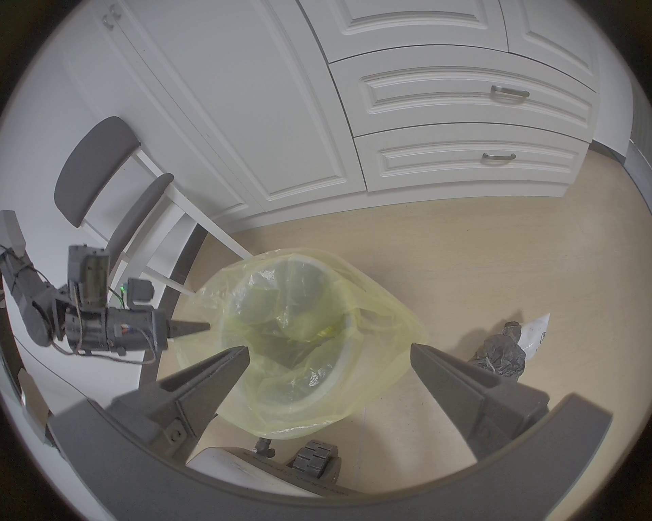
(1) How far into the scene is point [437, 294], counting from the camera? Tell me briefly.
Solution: Point [437, 294] sits about 38.0 centimetres away.
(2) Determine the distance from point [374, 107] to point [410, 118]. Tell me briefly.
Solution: Approximately 8.7 centimetres.
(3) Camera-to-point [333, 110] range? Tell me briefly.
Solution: 32.6 centimetres or so.
